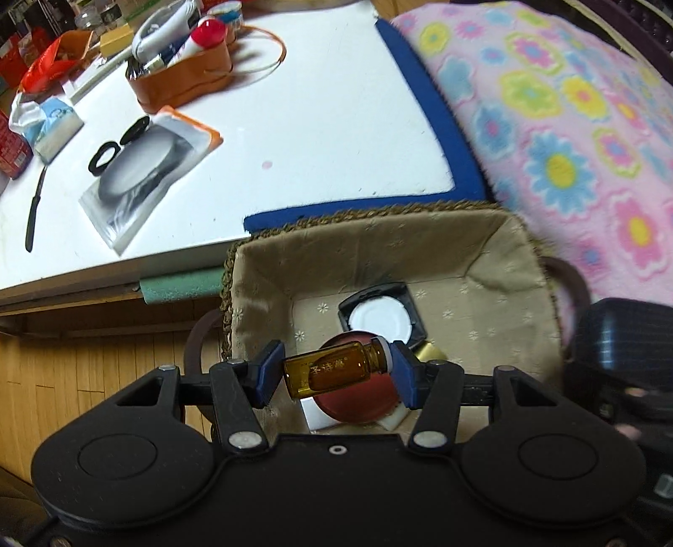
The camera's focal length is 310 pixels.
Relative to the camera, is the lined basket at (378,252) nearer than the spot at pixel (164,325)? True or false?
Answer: true
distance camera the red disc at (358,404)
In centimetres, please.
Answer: About 22.0 cm from the camera.
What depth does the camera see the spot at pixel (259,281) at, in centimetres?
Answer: About 22.7 cm from the camera.
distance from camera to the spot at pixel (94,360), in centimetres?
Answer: About 48.0 cm from the camera.
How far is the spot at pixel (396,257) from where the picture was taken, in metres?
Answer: Close to 0.249 m.
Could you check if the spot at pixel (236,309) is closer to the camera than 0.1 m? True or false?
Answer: false
